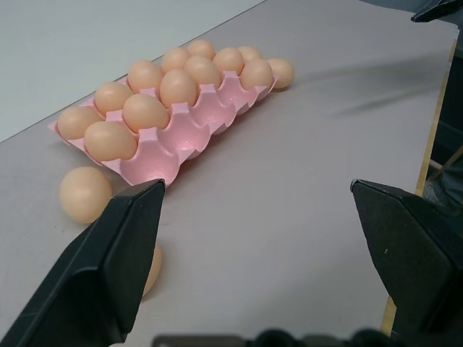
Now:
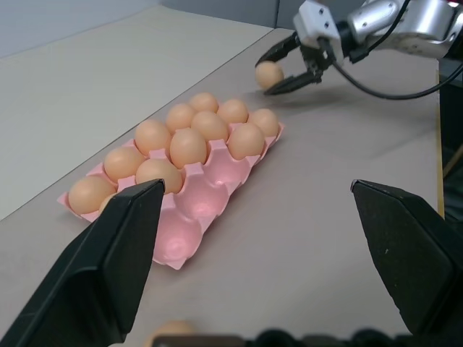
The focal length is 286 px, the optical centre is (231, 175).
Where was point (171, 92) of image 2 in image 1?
[173, 41]
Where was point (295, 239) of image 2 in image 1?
[271, 182]
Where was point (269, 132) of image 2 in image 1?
[261, 82]
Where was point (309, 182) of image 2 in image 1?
[296, 133]
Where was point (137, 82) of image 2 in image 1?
[141, 29]
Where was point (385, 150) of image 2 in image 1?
[379, 111]
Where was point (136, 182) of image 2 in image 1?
[123, 116]
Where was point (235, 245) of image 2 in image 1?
[212, 182]
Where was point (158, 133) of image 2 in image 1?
[150, 73]
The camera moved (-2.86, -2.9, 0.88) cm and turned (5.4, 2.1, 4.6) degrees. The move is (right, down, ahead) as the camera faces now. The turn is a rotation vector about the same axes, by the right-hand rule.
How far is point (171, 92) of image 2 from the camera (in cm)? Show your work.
Match in image 1: (173, 41)
Lens distortion: small
With the camera's turn undone = (173, 41) rotated by (-5.4, -2.1, -4.6) degrees = (155, 77)
Shift in x = 155 − 171 = -16 px
Pixels from centre = 155 − 231 = -76 px
Depth = (focal length × move right − pixels from centre × move ahead) ÷ shift = (286 × (-2.86) − (-76) × 0.88) ÷ (-16) = (-817.96 − (-66.88)) ÷ (-16) = -751.08 ÷ (-16) = 46.9 cm
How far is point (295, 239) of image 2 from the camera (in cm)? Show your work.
Match in image 1: (271, 182)
Lens distortion: small
With the camera's turn undone = (271, 182) rotated by (-5.4, -2.1, -4.6) degrees = (262, 206)
Shift in x = 262 − 295 = -33 px
Pixels from centre = 262 − 231 = 31 px
Depth = (focal length × move right − pixels from centre × move ahead) ÷ shift = (286 × (-2.86) − 31 × 0.88) ÷ (-33) = (-817.96 − 27.28) ÷ (-33) = -845.24 ÷ (-33) = 25.6 cm
